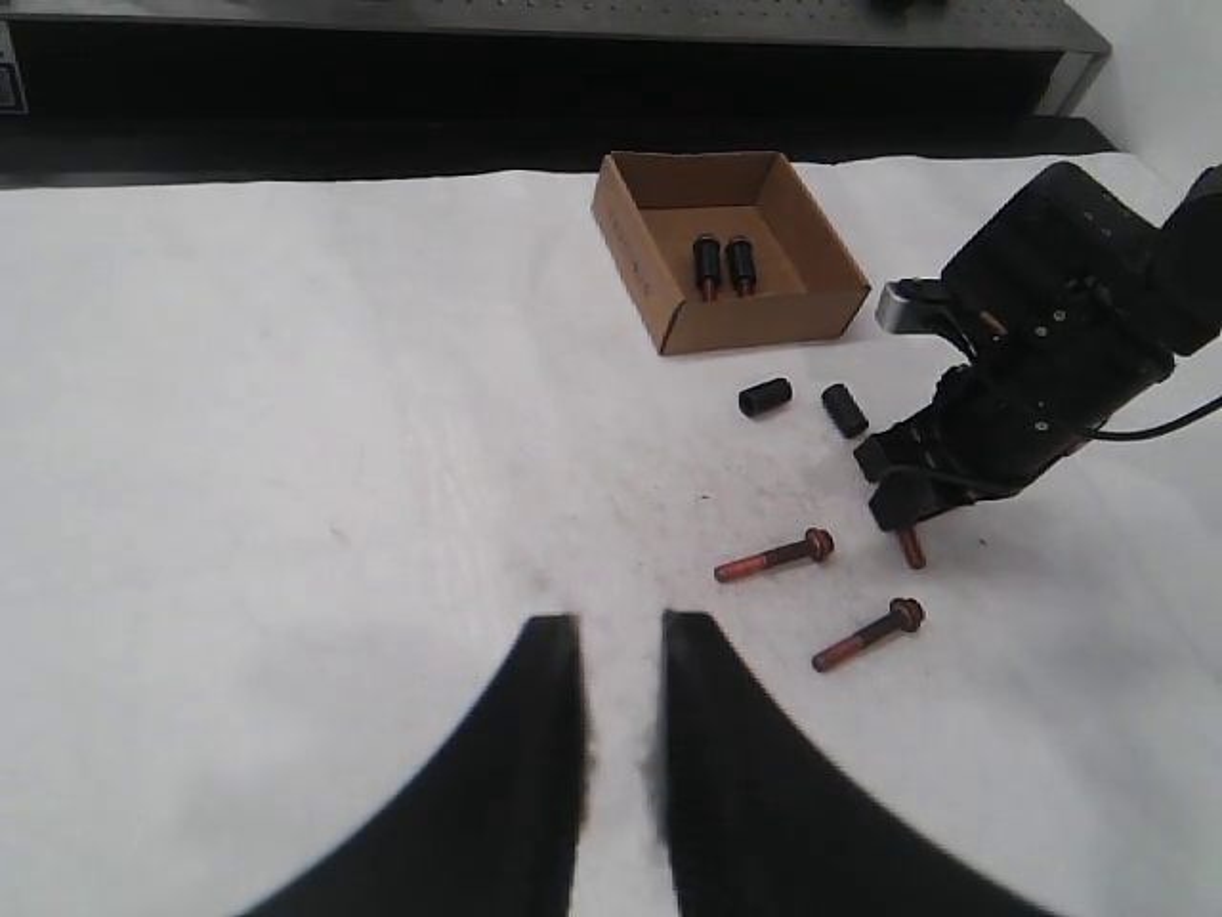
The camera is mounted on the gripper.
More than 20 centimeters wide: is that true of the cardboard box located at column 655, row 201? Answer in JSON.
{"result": false}
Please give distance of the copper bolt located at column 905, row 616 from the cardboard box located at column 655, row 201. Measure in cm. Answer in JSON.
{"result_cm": 36.1}
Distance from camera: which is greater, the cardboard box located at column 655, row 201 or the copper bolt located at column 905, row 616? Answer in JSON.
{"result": "cardboard box"}
